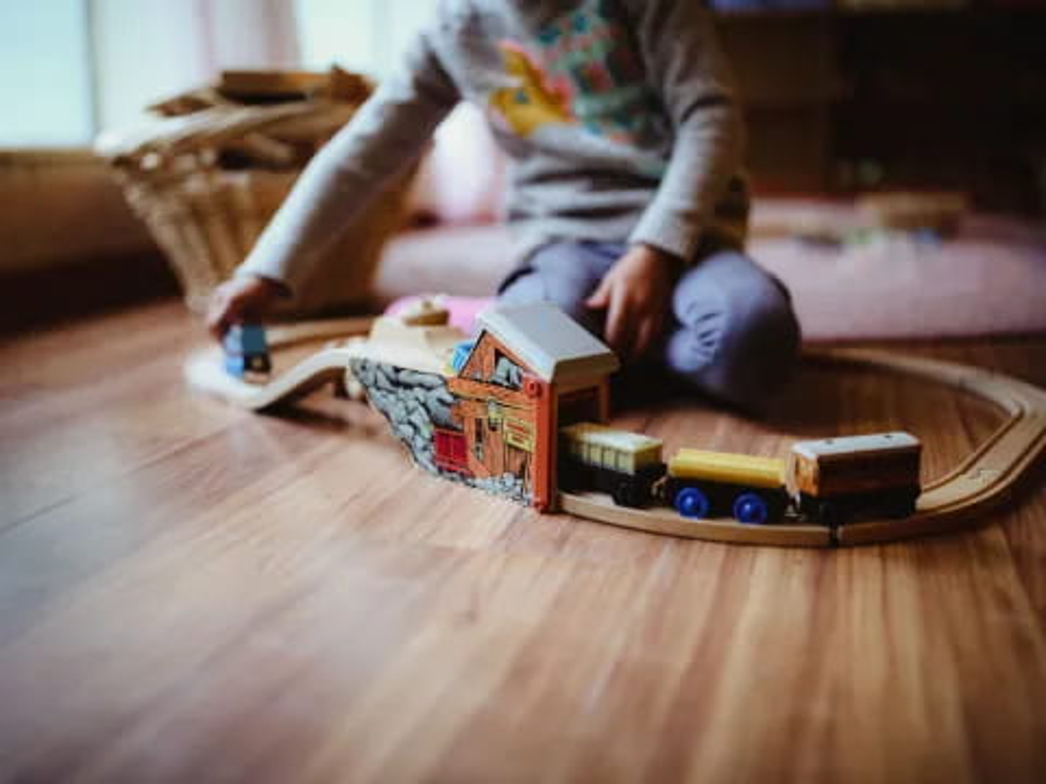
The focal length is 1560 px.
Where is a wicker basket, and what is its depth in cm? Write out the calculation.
Pixel: (247, 184)
Edges: (99, 142), (399, 225)
Apparent span = sqrt((399 - 99)^2 + (225 - 142)^2) = 311 px
Real span: about 34.1 cm
Depth = focal length * real span / apparent span = 1560 * 34.1 / 311 = 171.0 cm
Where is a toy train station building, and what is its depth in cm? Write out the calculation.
Pixel: (524, 397)
Edges: (478, 478), (567, 316)
Apparent span = sqrt((567 - 478)^2 + (478 - 316)^2) = 185 px
Real span: about 12.9 cm
Depth = focal length * real span / apparent span = 1560 * 12.9 / 185 = 108.8 cm
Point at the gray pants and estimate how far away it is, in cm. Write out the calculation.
Pixel: (700, 323)
Edges: (515, 271), (796, 353)
Apparent span = sqrt((796 - 515)^2 + (353 - 271)^2) = 293 px
Real span: about 24.8 cm
Depth = focal length * real span / apparent span = 1560 * 24.8 / 293 = 132.0 cm
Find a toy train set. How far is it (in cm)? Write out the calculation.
Pixel: (748, 480)
Edges: (561, 467), (918, 484)
Apparent span = sqrt((918 - 561)^2 + (484 - 467)^2) = 357 px
Real span: about 24.2 cm
Depth = focal length * real span / apparent span = 1560 * 24.2 / 357 = 105.7 cm
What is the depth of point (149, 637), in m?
0.941
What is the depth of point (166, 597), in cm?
98.0
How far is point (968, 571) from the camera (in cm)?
101.4
